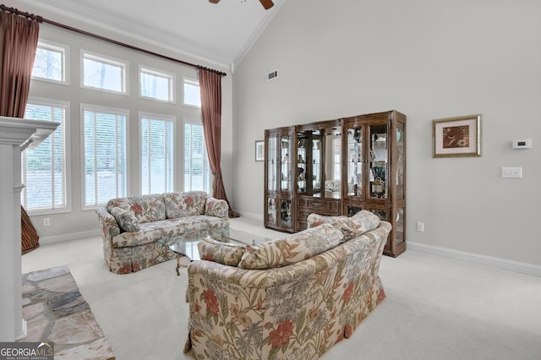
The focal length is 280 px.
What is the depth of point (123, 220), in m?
3.360
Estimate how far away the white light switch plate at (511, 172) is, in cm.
329.5
